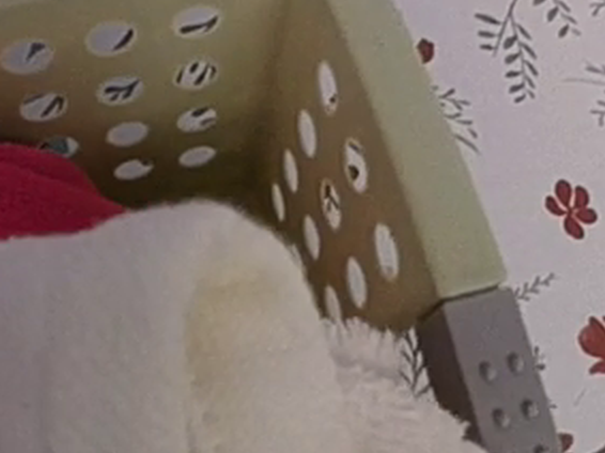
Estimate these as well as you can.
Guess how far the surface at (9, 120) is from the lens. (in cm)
Estimated at 12.7cm.

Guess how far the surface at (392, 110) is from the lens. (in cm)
Estimated at 10.5cm.

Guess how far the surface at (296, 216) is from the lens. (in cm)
Estimated at 14.7cm.

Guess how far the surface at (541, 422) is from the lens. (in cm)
Estimated at 9.2cm.

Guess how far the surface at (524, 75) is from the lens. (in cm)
Estimated at 21.6cm.

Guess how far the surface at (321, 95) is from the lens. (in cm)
Estimated at 12.1cm.

